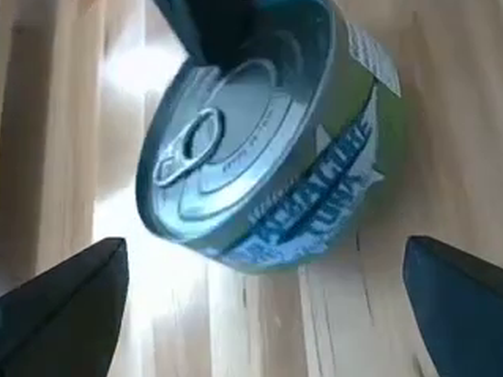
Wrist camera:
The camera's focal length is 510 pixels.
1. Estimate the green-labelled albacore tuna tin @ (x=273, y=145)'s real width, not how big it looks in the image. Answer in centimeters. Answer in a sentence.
The estimated width of the green-labelled albacore tuna tin @ (x=273, y=145) is 7.7 centimeters.
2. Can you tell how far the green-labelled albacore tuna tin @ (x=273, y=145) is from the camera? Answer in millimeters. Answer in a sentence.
The green-labelled albacore tuna tin @ (x=273, y=145) appears at a camera distance of 126 millimeters.
